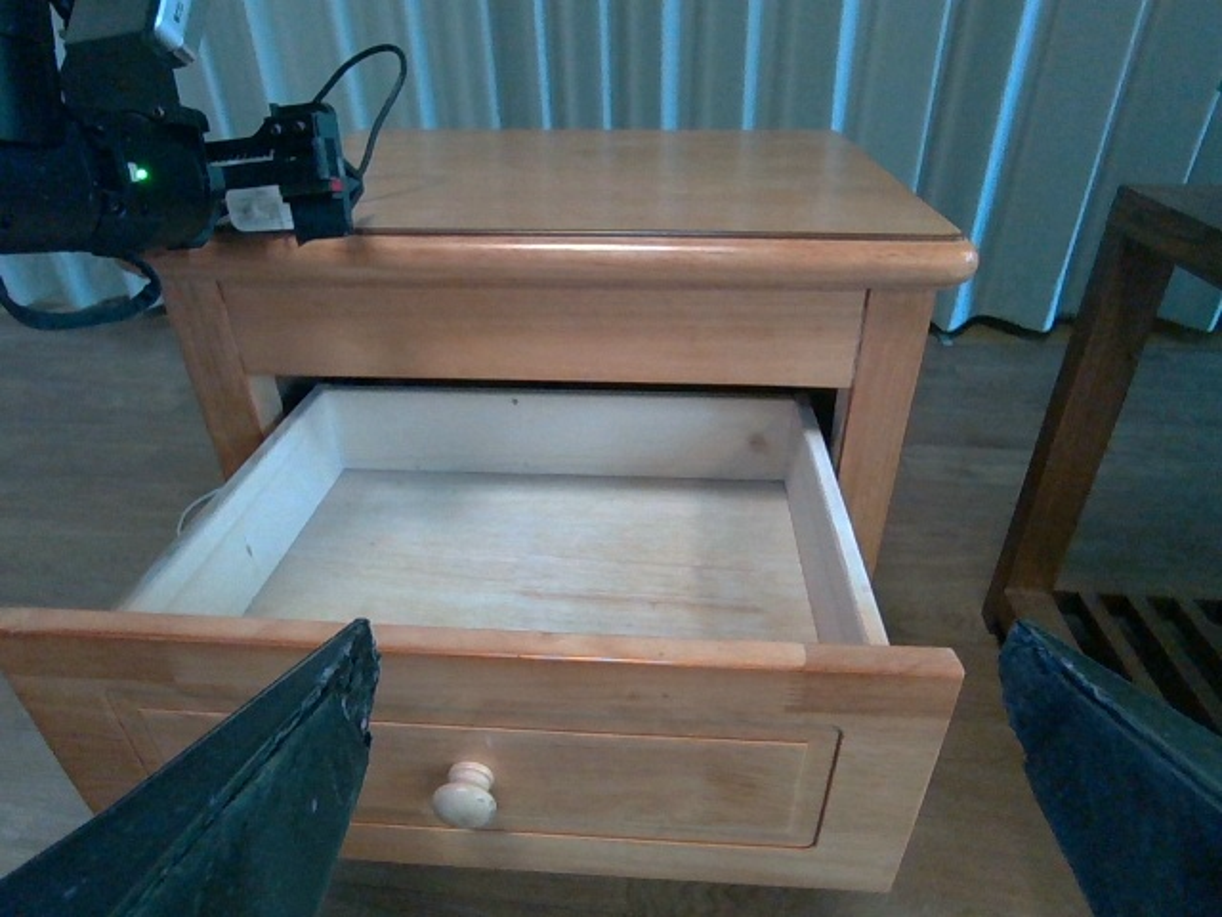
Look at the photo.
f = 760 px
Going straight from the drawer seen at (556, 545) to the dark wooden rack seen at (1079, 423) covers 51.1 centimeters.
The real-world width of the round pale knob is close to 2.3 centimeters.
The depth of the dark wooden rack is 68.9 centimeters.
